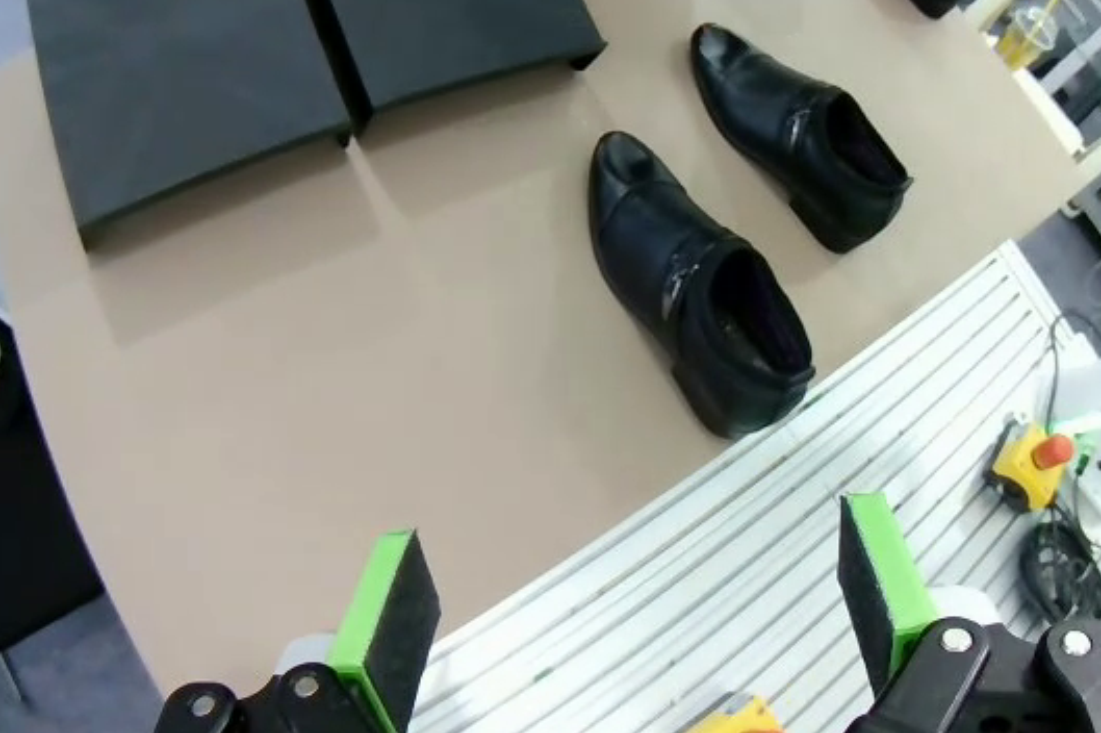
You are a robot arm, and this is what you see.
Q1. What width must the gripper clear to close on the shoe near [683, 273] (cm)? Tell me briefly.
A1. Looks like 10.0 cm.

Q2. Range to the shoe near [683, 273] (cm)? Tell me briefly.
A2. Estimated at 52.7 cm.

